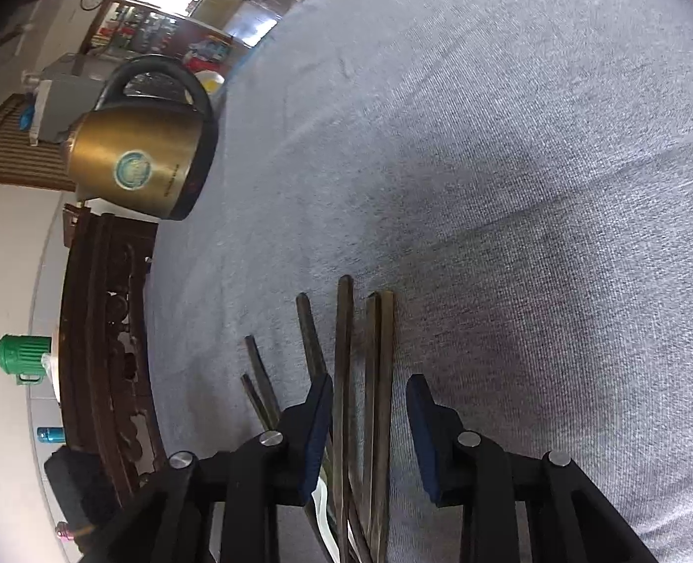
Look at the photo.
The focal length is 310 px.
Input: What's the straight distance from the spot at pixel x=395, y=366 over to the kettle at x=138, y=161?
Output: 15.2 inches
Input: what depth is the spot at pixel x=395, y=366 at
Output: 4.7 inches
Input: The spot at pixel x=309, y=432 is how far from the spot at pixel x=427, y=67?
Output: 6.7 inches
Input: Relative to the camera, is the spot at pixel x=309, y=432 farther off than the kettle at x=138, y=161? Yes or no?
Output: no
